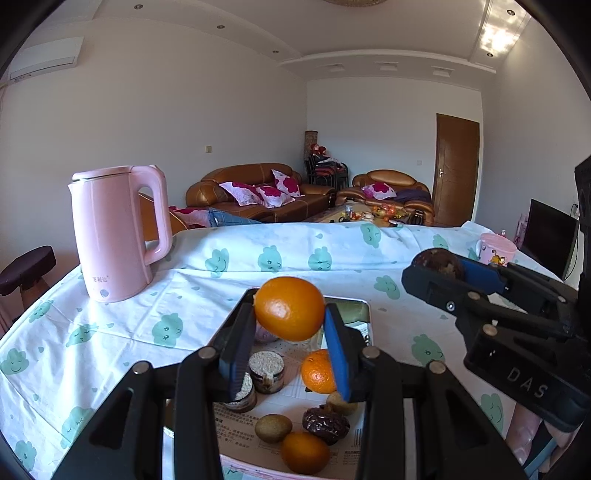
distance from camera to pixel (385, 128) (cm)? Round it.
345 centimeters
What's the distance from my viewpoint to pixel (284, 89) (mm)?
3292 millimeters
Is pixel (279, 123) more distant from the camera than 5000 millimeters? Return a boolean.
False
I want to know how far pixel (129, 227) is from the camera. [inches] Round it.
12 inches
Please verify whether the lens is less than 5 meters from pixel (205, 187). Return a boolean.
True
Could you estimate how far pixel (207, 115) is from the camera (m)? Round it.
2.26 meters
